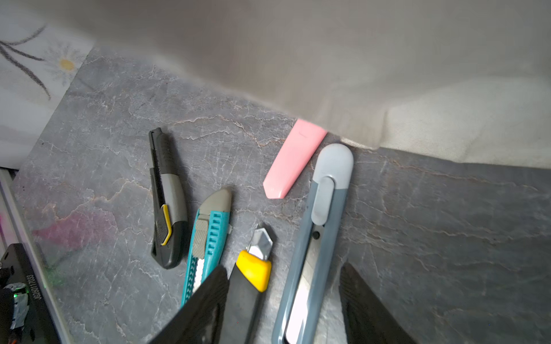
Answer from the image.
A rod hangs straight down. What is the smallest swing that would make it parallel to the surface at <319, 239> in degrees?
85
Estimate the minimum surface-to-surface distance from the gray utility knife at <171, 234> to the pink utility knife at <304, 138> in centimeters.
8.3
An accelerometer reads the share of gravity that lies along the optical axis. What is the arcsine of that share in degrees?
64
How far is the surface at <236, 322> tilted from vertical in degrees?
84
